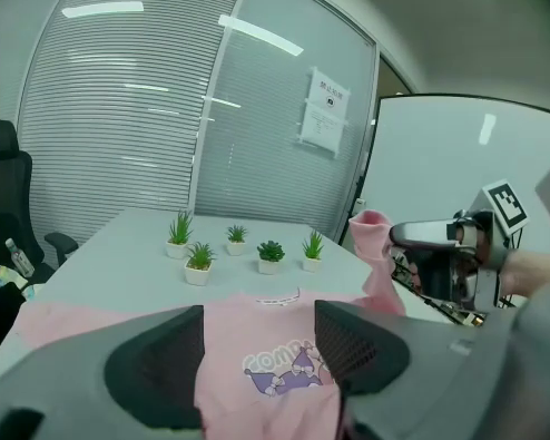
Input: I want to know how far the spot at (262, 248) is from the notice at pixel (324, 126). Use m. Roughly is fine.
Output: 0.92 m
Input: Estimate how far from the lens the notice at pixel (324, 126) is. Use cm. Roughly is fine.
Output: 97 cm
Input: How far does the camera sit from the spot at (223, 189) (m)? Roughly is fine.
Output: 0.85 m
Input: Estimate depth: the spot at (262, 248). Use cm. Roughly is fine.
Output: 44 cm
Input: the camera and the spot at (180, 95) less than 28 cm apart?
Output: No
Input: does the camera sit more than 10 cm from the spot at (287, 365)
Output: Yes
